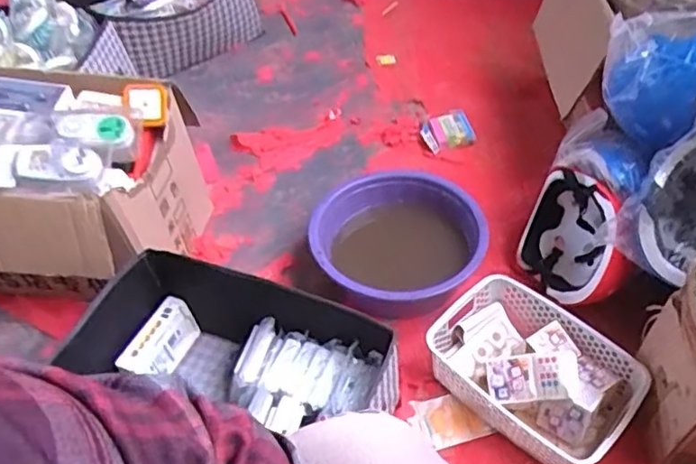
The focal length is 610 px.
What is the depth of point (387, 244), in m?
1.00
